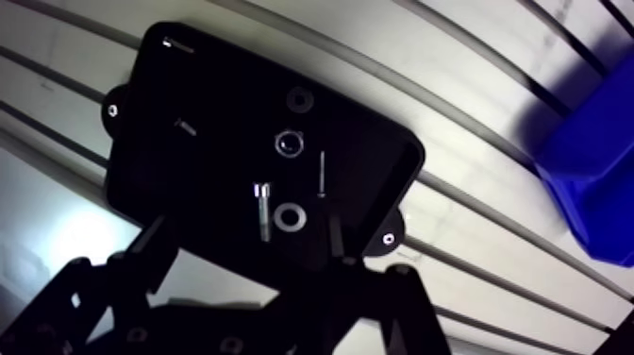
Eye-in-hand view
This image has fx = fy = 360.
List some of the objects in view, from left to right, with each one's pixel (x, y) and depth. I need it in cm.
1. small metal screw: [139, 334], 8.1 cm
2. black tray: [204, 118], 23.3 cm
3. silver bolt: [261, 191], 24.4 cm
4. silver washer: [302, 217], 25.8 cm
5. blue plastic bin: [587, 165], 17.7 cm

